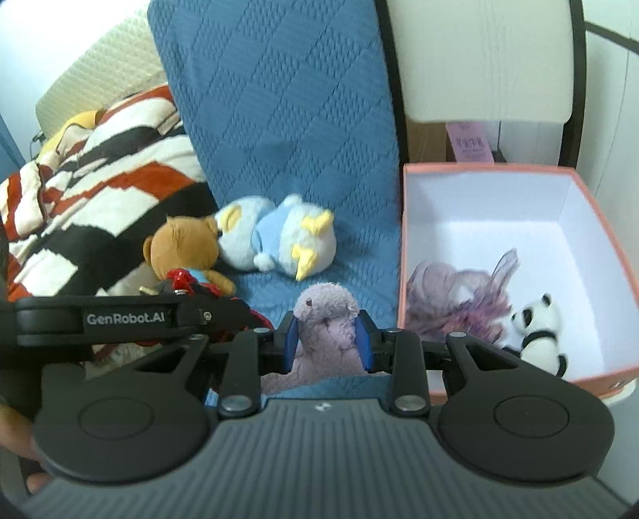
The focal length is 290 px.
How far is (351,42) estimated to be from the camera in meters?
0.311

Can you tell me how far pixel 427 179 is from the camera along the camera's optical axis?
427mm

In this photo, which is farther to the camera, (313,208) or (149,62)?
(149,62)

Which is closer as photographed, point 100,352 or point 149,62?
point 100,352

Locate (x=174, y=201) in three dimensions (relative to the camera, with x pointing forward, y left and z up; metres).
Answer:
(0.502, 0.282, 0.088)

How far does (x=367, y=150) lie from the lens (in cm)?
41.8

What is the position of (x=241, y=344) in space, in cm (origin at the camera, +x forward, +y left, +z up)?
(8.5, 2.6, -2.9)

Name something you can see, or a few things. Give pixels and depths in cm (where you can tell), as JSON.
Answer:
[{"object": "small panda plush", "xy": [535, 331], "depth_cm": 27.0}, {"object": "small lilac plush", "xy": [326, 319], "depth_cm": 13.8}, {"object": "pink box", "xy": [403, 247]}]

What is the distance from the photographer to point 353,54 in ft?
1.058

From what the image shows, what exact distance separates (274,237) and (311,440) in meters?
0.392

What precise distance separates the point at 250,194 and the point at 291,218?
5.82 inches

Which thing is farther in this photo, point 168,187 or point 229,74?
point 168,187

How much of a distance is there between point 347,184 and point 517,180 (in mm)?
281

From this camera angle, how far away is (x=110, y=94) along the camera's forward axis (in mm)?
1035

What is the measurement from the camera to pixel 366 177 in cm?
45.2

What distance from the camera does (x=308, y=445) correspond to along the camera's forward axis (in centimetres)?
4.5

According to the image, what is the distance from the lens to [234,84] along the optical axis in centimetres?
39.0

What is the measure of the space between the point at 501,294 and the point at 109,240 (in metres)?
0.613
